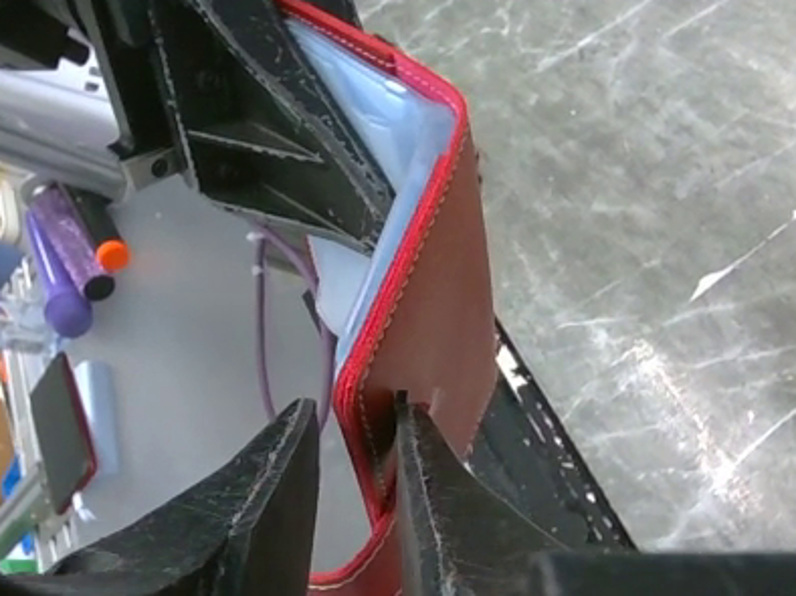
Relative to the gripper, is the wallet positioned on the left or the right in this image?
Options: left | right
right
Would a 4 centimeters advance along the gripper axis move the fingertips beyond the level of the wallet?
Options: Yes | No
Yes
